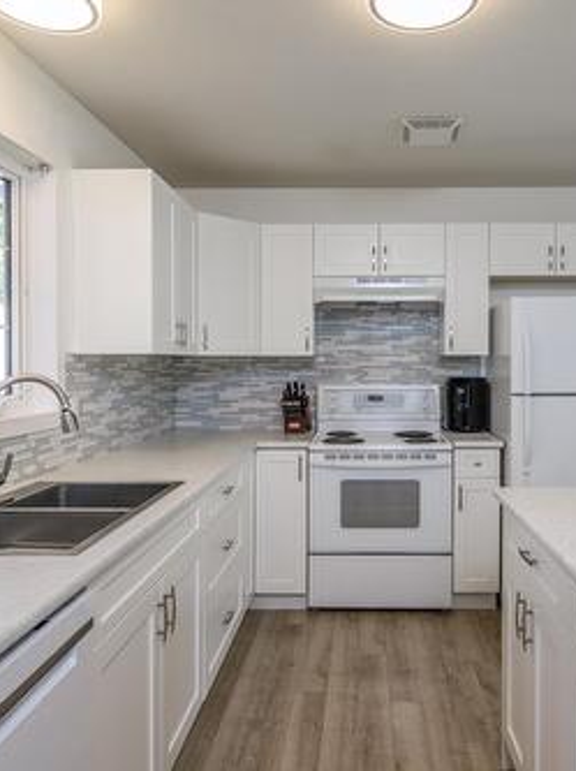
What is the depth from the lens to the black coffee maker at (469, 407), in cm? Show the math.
Edges: (467, 376), (467, 433)
True size across the line of sight ~ 32.6 cm
Size in pixels = 433 - 376 = 57 px
Focal length ~ 600 px
Depth = focal length * true size / size in pixels = 600 * 32.6 / 57 = 343.2 cm
